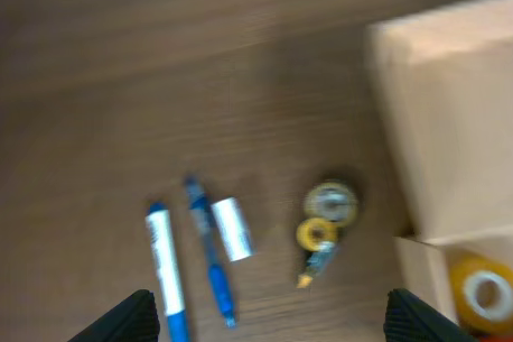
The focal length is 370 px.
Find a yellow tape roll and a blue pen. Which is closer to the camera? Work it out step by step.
Yellow tape roll: at (488, 286), depth ≈ 30.1 cm
Blue pen: at (202, 212), depth ≈ 33.9 cm
Depths: 30.1 < 33.9
Answer: yellow tape roll
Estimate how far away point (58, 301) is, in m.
0.36
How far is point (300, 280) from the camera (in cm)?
32.4
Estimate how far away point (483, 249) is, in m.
0.31
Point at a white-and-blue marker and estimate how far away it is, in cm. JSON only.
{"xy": [157, 218], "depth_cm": 33.7}
